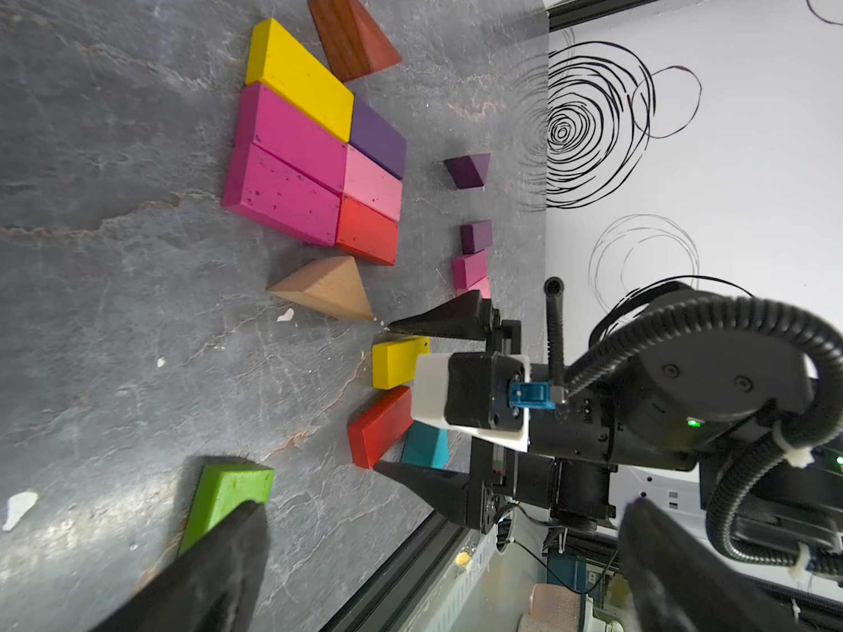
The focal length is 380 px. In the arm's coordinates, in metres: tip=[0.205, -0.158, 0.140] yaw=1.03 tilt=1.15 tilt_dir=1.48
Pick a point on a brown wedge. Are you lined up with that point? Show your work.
Brown wedge: at (353, 31)
Where the gripper would land if lowered vertically: (153, 425)
Error right in the picture ≈ 0.098 m
Error up in the picture ≈ 0.190 m
Picture right, in the arm's axes = (cos(yaw), sin(yaw)) = (cos(1.03), sin(1.03)) = (0.515, 0.857)
Picture up, in the arm's axes = (-sin(yaw), cos(yaw)) = (-0.857, 0.515)
Move = error right × picture right + error up × picture up = 0.098 × (0.515, 0.857) + 0.190 × (-0.857, 0.515) = (-0.112, 0.182) m
Target = tip + move = (0.205, -0.158) + (-0.112, 0.182) = (0.093, 0.024) m
Distance to move = √((-0.112)² + 0.182²) = 0.214 m
Lined up (within 0.02 m)? 0.214 ≥ 0.02, so no
